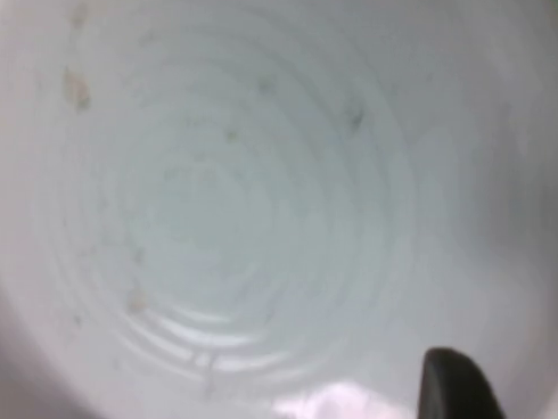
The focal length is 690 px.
So how far away from us is the plate at (x=229, y=187) in this picture in mm?

208

Range to pixel (x=234, y=134) in mm?

204

Distance from the plate at (x=229, y=187) to pixel (x=318, y=401) in mm?

73

Distance from pixel (x=464, y=240) to pixel (x=162, y=115) in mm?

95

